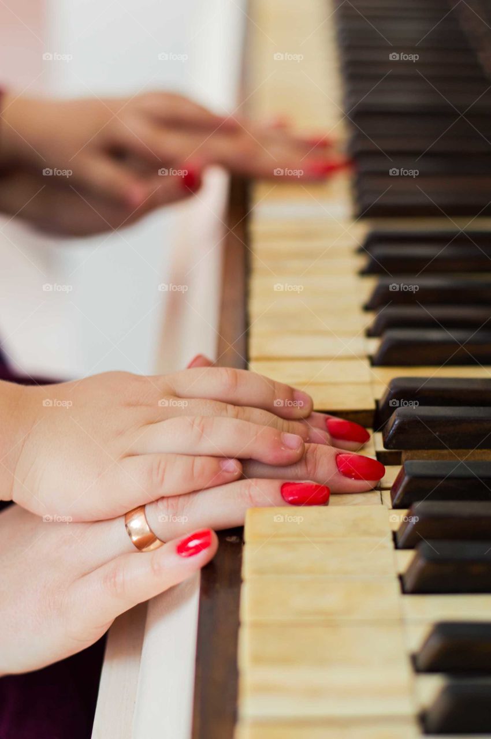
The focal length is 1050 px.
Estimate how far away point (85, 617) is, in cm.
37.2
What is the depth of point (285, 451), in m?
0.38
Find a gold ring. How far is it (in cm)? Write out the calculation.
Position in the image: (140, 530)
Opposite edges: (130, 511), (151, 551)
Size in the image = √((151 − 130)² + (551 − 511)²) = 45 px
Actual size ≈ 1.6 cm
Depth = focal length × actual size ÷ size in the image = 1050 × 1.6 ÷ 45 = 37.3 cm
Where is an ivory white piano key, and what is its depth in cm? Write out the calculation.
Position in the image: (324, 693)
Opposite edges: (240, 693), (410, 691)
Size in the image = √((410 − 240)² + (693 − 691)²) = 170 px
Actual size ≈ 4.9 cm
Depth = focal length × actual size ÷ size in the image = 1050 × 4.9 ÷ 170 = 30.3 cm
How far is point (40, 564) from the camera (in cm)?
38.8
